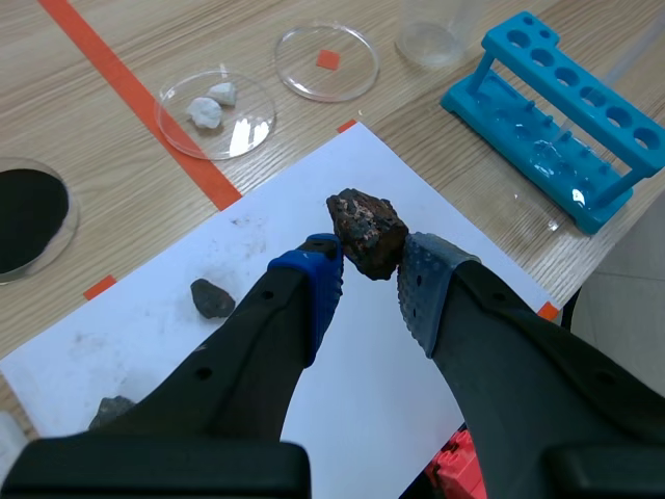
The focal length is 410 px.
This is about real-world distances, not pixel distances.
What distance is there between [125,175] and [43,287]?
0.308ft

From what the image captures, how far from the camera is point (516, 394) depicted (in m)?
0.088

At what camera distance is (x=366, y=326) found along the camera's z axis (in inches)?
10.61

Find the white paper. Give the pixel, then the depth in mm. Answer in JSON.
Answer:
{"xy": [261, 239], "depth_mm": 287}

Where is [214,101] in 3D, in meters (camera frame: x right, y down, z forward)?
(-0.097, -0.125, 0.326)

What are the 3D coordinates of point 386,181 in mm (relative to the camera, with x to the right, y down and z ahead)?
(39, -59, 318)

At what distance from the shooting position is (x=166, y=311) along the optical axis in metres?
0.259

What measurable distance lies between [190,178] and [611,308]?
1.190 metres

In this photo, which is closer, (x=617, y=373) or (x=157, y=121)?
(x=617, y=373)

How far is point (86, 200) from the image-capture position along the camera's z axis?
0.284 metres

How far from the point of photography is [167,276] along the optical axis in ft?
0.881

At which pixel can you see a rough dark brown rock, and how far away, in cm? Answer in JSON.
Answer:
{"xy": [366, 232], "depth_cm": 14.5}

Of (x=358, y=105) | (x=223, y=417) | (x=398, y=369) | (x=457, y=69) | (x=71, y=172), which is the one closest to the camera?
(x=223, y=417)

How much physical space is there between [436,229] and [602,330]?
1017 mm

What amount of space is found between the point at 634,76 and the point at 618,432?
472 mm

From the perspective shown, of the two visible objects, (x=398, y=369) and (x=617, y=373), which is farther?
(x=398, y=369)

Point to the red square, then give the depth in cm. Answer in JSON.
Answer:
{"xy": [327, 59], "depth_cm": 36.4}

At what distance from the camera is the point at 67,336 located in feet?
0.807

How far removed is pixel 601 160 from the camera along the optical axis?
0.332 metres

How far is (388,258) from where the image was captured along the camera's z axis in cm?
14.6
